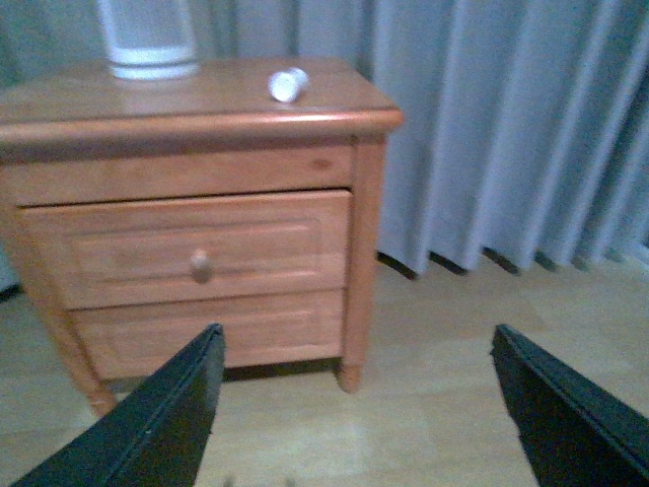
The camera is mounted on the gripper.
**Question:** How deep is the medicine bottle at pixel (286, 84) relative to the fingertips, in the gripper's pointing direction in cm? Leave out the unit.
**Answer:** 39.7

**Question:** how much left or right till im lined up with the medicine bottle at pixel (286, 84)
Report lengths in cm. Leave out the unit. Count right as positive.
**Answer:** -5.1

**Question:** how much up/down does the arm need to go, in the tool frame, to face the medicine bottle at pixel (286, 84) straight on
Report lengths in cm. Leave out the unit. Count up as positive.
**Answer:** +0.4

